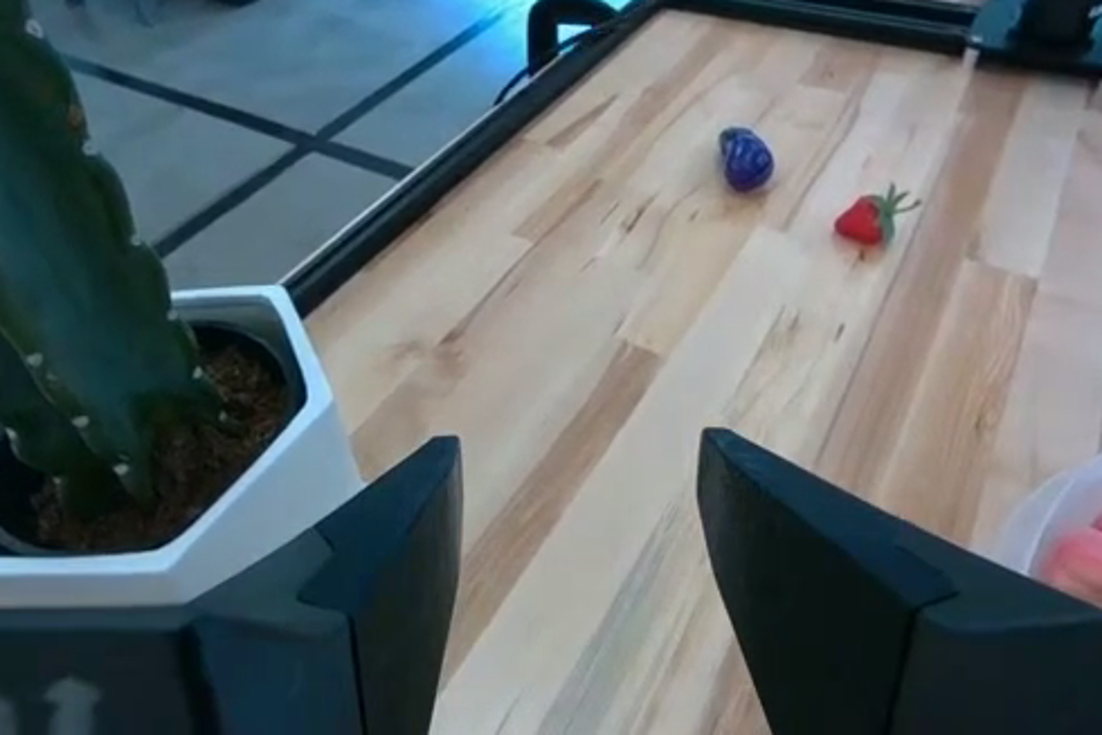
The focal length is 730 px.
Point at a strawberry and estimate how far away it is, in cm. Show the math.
Location: (869, 219)
Edges: (855, 241), (895, 190)
Span in the image = √((895 − 855)² + (241 − 190)²) = 65 px
Physical span ≈ 4.4 cm
Distance from the camera = focal length × physical span / span in the image = 730 × 4.4 / 65 = 49.4 cm
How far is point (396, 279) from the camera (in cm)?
52.2
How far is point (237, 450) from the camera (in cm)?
26.8
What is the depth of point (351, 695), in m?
0.058
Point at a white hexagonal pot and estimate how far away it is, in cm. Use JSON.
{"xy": [300, 484], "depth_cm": 26.1}
